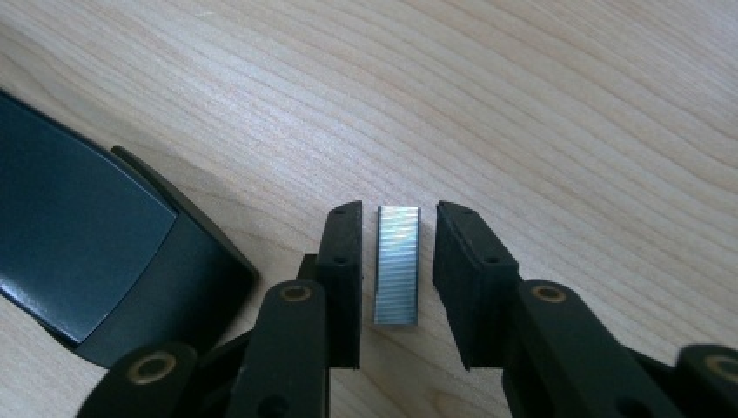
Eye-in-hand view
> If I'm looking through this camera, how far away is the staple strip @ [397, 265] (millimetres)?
112 mm
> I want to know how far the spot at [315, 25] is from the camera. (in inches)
5.3 in
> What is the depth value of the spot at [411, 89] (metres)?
0.131 m
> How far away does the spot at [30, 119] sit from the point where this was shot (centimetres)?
11.3 cm
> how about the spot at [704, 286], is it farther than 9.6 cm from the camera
yes
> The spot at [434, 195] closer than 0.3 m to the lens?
yes
